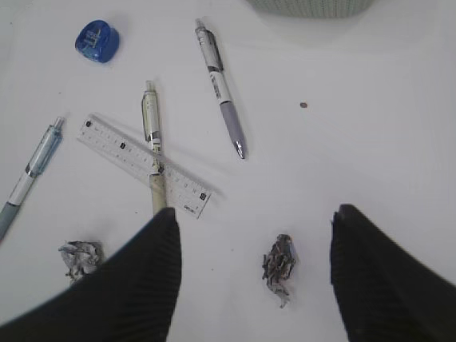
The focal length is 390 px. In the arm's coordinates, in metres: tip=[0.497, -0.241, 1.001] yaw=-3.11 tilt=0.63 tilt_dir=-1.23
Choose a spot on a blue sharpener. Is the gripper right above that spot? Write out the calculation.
Blue sharpener: at (97, 42)
Spot straight below the gripper: (304, 206)
Gap right in the picture ≈ -0.203 m
Gap up in the picture ≈ 0.163 m
Picture right, in the arm's axes = (cos(yaw), sin(yaw)) = (cos(-3.11), sin(-3.11)) = (-1.000, -0.032)
Picture up, in the arm's axes = (-sin(yaw), cos(yaw)) = (0.032, -1.000)
Move = gap right × picture right + gap up × picture up = -0.203 × (-1.000, -0.032) + 0.163 × (0.032, -1.000) = (0.208, -0.157) m
New position = tip + move = (0.497, -0.241) + (0.208, -0.157) = (0.705, -0.398) m
Distance to move = √(0.208² + (-0.157)²) = 0.261 m
Lined up (within 0.02 m)? 0.261 ≥ 0.02, so no
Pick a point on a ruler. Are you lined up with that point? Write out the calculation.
Ruler: at (188, 194)
Spot straight below the gripper: (304, 206)
Gap right in the picture ≈ -0.098 m
Gap up in the picture ≈ 0.011 m
Picture right, in the arm's axes = (cos(yaw), sin(yaw)) = (cos(-3.11), sin(-3.11)) = (-1.000, -0.032)
Picture up, in the arm's axes = (-sin(yaw), cos(yaw)) = (0.032, -1.000)
Move = gap right × picture right + gap up × picture up = -0.098 × (-1.000, -0.032) + 0.011 × (0.032, -1.000) = (0.098, -0.008) m
New position = tip + move = (0.497, -0.241) + (0.098, -0.008) = (0.595, -0.249) m
Distance to move = √(0.098² + (-0.008)²) = 0.098 m
Lined up (within 0.02 m)? 0.098 ≥ 0.02, so no
